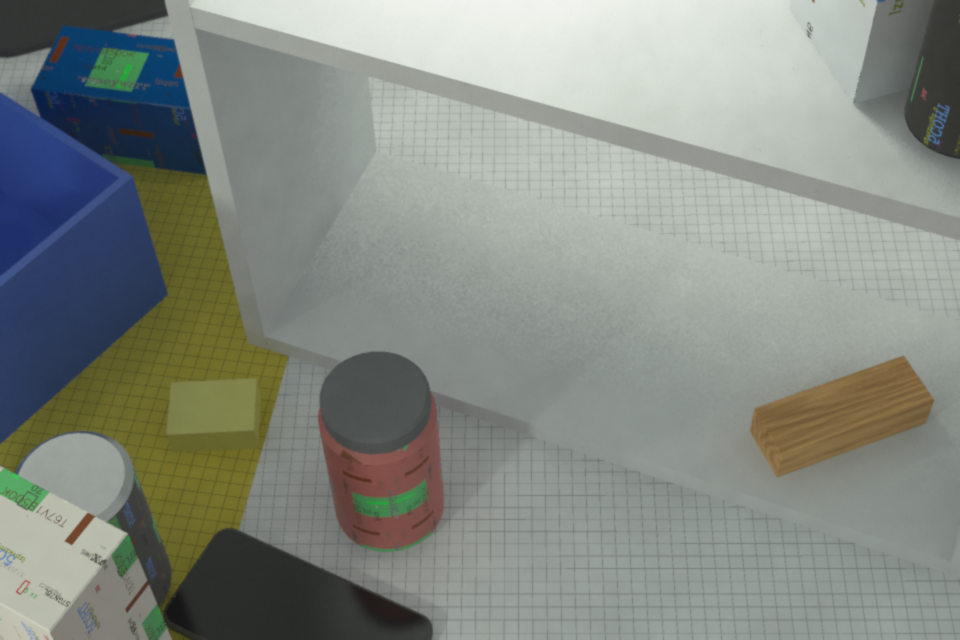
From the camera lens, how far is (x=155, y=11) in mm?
1232

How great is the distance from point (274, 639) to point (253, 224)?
24.9cm

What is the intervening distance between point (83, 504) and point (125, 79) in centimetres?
37.9

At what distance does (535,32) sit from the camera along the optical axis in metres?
0.79

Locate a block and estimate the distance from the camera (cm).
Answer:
(214,415), 98.8 cm

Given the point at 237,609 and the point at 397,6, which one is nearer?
the point at 397,6

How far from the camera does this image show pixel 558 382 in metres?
1.00

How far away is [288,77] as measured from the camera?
3.100 ft

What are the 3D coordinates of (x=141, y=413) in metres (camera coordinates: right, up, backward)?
(-0.219, -0.060, -1.015)

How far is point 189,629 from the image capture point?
0.91 m

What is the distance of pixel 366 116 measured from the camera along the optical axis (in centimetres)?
108.8

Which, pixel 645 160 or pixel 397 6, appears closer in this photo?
pixel 397 6

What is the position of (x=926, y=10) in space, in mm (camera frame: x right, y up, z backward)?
(203, 141, -714)

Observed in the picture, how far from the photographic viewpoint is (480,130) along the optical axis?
115.9cm

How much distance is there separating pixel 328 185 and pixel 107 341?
0.590ft

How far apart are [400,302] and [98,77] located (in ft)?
0.90

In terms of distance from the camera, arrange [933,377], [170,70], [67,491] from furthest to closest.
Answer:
[170,70], [933,377], [67,491]

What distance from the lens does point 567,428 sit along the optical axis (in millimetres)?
983
